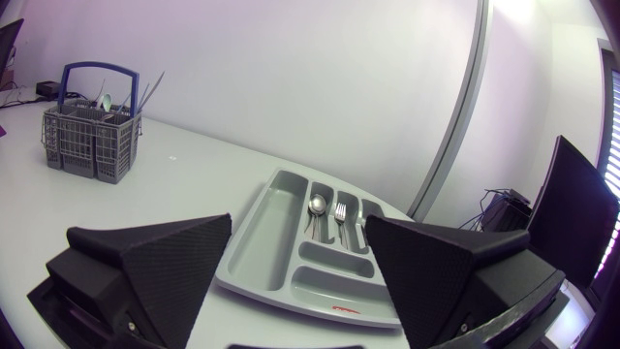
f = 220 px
Depth check: is the spot at pixel (x=402, y=209) in front of the spot at pixel (x=165, y=53) from the camera's point of view?
Options: Yes | No
=> No
Depth-wise, which is further back, the spot at pixel (x=203, y=242) or the spot at pixel (x=421, y=203)?
Options: the spot at pixel (x=203, y=242) | the spot at pixel (x=421, y=203)
=> the spot at pixel (x=421, y=203)
What's the depth of the spot at pixel (x=324, y=112) in this frame?
Options: 160.9 cm | 78.2 cm
=> 78.2 cm
Estimate how far from the lens the spot at pixel (x=356, y=98) is.
Options: 77.3 cm | 49.1 cm | 121.6 cm | 31.2 cm
=> 77.3 cm
Give an estimate of the distance between the spot at pixel (x=421, y=203) and the spot at pixel (x=402, y=209).
Options: 15.9 cm | 57.7 cm | 30.3 cm
=> 30.3 cm
